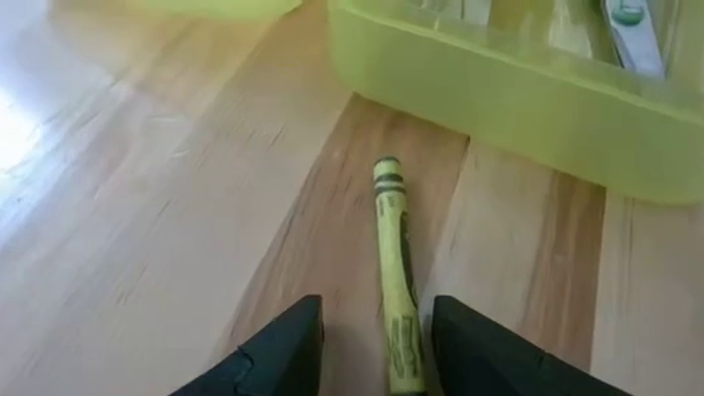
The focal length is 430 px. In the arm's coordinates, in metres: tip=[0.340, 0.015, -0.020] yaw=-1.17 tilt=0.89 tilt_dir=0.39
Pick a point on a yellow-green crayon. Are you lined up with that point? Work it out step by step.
Yellow-green crayon: at (396, 303)
Spot straight below the gripper: (382, 319)
Error right in the picture ~ 0.002 m
Error up in the picture ~ -0.001 m
Picture right, in the arm's axes = (cos(yaw), sin(yaw)) = (cos(-1.17), sin(-1.17)) = (0.390, -0.921)
Picture up, in the arm's axes = (-sin(yaw), cos(yaw)) = (0.921, 0.390)
Move = error right * picture right + error up * picture up = 0.002 * (0.390, -0.921) + (-0.001) * (0.921, 0.390) = (0.000, -0.002) m
Goal = tip + move = (0.340, 0.015) + (0.000, -0.002) = (0.340, 0.013) m
Length of the move = sqrt(0.000**2 + (-0.002)**2) = 0.002 m
Lined up (within 0.02 m)? 0.002 < 0.02, so yes
